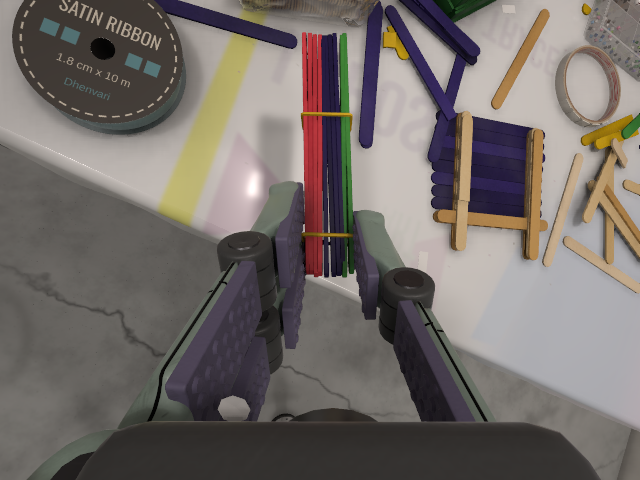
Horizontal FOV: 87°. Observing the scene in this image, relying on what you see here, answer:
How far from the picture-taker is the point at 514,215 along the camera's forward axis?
29.5cm

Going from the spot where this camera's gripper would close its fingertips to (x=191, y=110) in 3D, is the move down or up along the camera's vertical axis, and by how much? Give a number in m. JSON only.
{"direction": "up", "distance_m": 0.089}

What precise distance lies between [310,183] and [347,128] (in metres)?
0.030

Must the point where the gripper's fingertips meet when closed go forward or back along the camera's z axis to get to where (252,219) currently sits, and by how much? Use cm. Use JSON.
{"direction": "forward", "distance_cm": 10.1}

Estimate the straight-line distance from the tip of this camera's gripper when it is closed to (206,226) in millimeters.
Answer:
122

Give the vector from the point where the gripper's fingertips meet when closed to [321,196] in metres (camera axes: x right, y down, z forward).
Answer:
(-0.003, -0.022, 0.009)

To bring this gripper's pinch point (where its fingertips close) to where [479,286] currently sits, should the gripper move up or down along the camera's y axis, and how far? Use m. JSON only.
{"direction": "down", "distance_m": 0.035}

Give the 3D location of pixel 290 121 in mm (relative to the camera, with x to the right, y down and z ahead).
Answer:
(-21, -84, 242)

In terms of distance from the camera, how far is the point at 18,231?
0.807 m

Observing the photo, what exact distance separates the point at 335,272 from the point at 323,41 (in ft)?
0.348

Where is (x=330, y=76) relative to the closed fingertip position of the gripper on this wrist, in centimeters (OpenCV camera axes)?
(0.1, -7.8, 2.0)

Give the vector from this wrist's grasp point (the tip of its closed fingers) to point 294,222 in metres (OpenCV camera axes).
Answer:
(-0.012, -0.010, -0.020)

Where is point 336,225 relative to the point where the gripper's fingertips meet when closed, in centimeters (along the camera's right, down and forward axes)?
(0.4, -1.0, 0.7)

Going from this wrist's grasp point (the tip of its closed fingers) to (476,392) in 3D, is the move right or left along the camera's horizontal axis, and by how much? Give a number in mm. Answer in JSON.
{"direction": "right", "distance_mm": 29}

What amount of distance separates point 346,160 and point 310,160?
1.5cm

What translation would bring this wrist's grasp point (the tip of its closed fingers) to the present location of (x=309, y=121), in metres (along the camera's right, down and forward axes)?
(-0.008, -0.056, 0.016)

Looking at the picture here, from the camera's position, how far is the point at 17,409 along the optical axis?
802 mm

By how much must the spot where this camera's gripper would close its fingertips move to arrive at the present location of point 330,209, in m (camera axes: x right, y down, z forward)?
(0.001, -0.017, 0.008)

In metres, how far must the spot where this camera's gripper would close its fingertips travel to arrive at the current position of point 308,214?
0.019

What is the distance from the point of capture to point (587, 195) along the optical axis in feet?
1.059
